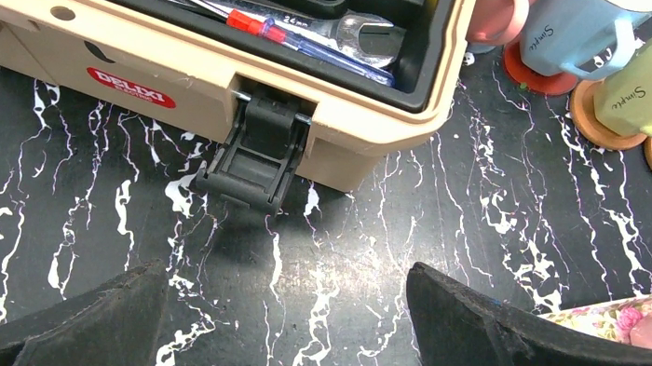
- Is the red coaster at x=553, y=86 at a distance of less than 20 centimeters from the tips of the gripper fingers?
- no
- Is the yellow cup at x=644, y=98 at a distance of less than 70 centimeters from the tips of the gripper fingers?
- yes
- Is the blue cup at x=577, y=23 at a distance of less than 50 centimeters from the tips of the gripper fingers?
- yes
